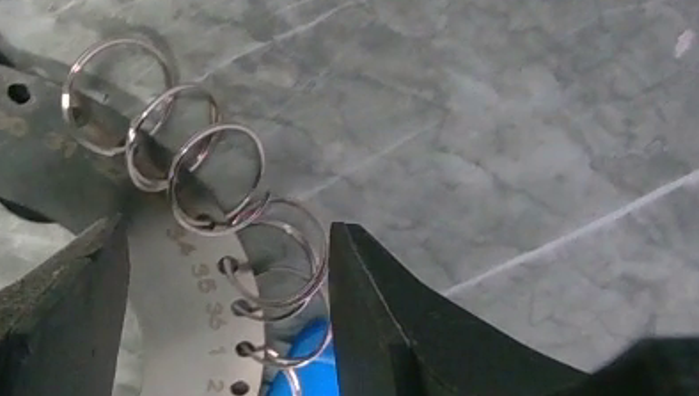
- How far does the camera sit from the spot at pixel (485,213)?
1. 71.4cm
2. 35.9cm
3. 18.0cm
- 3
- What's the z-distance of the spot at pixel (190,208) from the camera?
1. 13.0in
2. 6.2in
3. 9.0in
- 2
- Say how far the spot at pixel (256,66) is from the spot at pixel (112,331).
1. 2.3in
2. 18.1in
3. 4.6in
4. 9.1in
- 1
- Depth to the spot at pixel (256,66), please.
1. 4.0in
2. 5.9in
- 2
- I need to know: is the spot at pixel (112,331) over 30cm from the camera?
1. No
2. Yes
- 1
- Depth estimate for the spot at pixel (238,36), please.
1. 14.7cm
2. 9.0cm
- 1
